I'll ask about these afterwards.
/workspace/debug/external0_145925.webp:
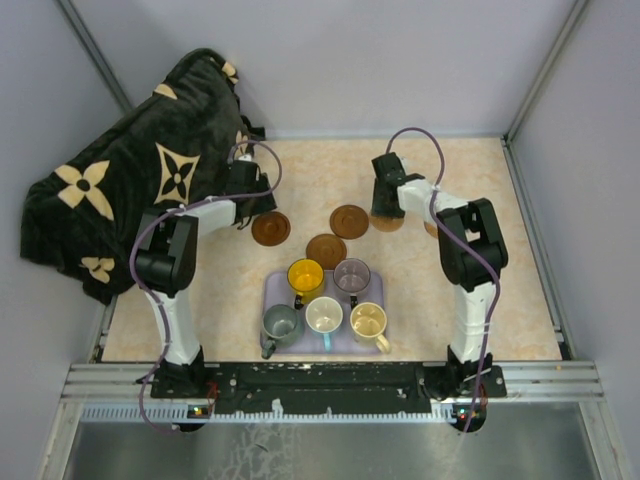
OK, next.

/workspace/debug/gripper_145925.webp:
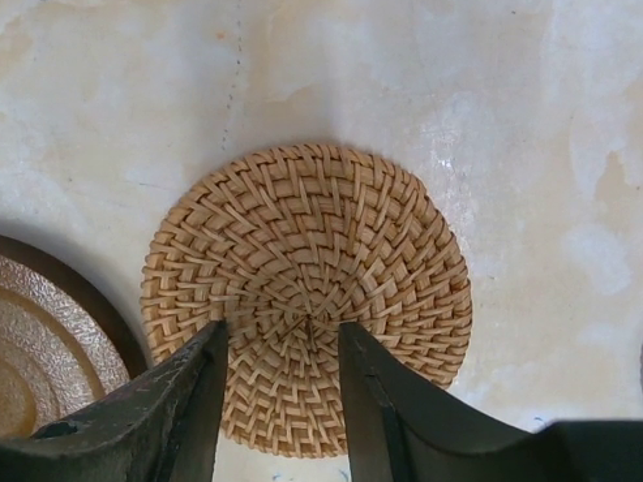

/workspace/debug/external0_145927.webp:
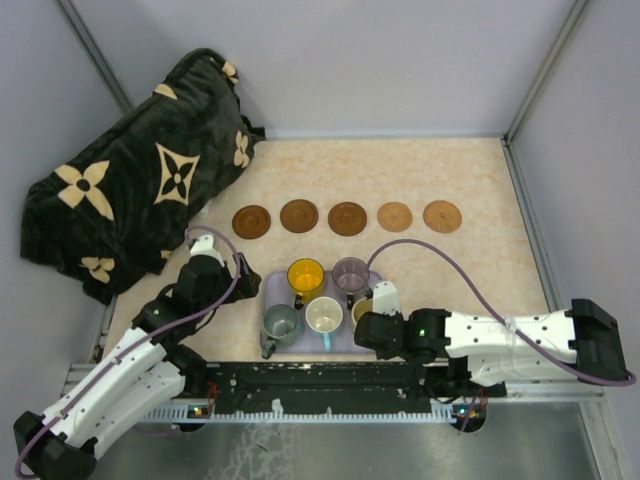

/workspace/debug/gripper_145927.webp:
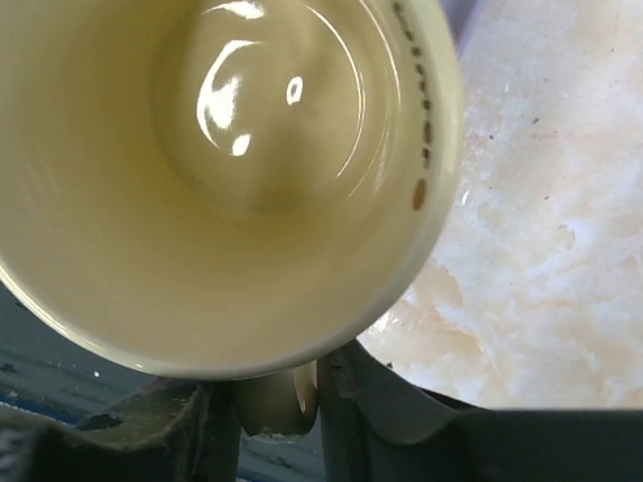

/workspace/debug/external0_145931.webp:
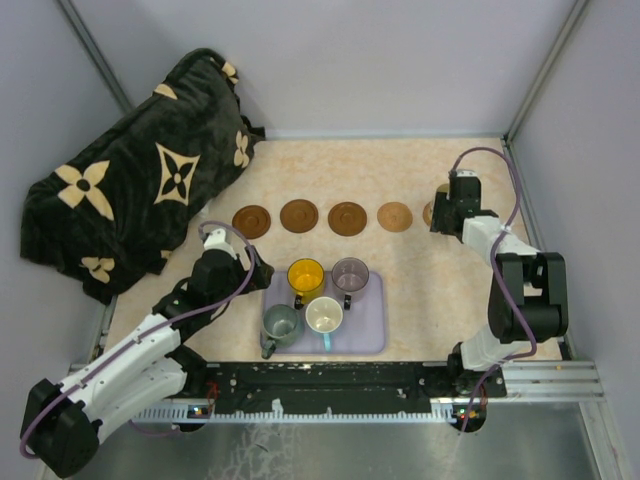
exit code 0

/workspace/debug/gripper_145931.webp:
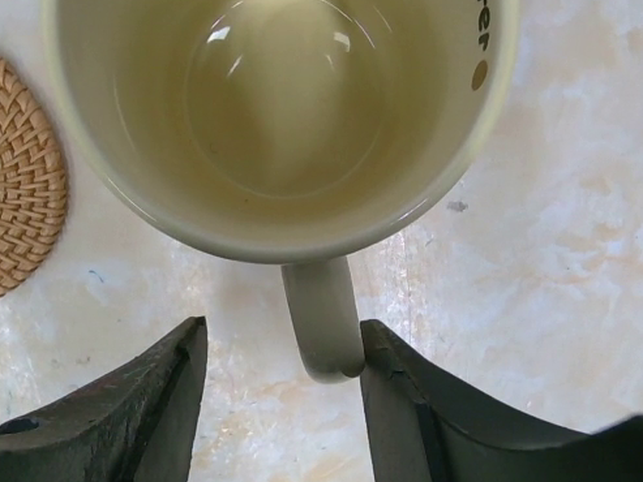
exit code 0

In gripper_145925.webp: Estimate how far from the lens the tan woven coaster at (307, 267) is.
143 mm

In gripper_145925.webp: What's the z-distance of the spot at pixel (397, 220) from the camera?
142 mm

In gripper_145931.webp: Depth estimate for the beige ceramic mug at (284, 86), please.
163 mm

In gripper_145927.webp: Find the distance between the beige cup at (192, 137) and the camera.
127 mm

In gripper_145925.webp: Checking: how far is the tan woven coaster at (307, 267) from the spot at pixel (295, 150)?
32 mm

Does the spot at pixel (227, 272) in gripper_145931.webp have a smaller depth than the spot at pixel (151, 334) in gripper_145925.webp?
No

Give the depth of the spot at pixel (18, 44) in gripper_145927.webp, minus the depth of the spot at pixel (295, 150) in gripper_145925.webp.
-54 mm

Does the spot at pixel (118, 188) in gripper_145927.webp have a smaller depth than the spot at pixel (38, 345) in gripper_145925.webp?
Yes

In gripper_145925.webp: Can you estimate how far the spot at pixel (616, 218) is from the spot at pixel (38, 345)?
172 mm

